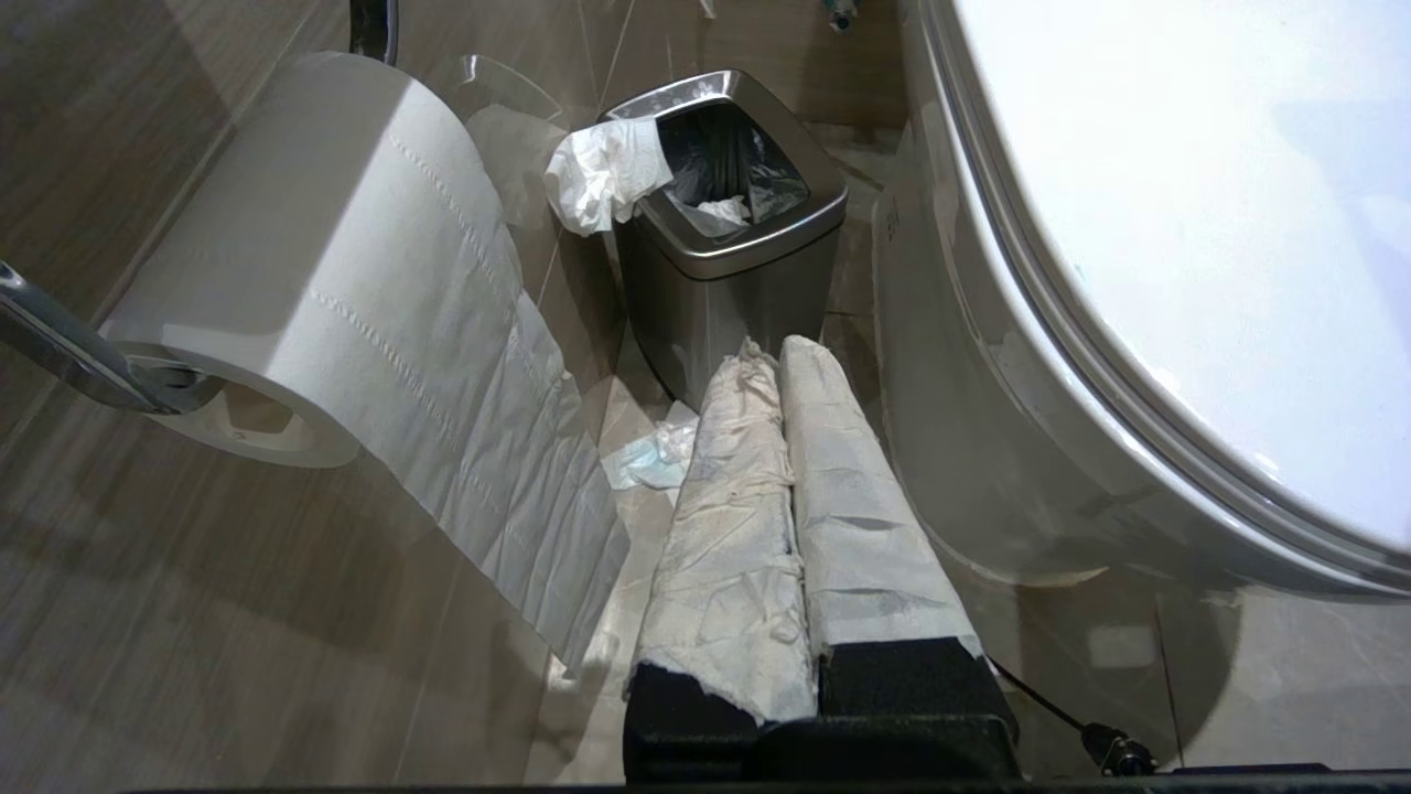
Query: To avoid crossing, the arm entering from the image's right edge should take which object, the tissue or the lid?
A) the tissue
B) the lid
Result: B) the lid
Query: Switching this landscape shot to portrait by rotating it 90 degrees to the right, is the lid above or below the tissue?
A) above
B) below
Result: B) below
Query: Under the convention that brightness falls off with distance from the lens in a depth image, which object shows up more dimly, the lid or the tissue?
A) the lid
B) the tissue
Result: B) the tissue
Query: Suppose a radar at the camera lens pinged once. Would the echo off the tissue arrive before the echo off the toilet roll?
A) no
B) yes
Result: A) no
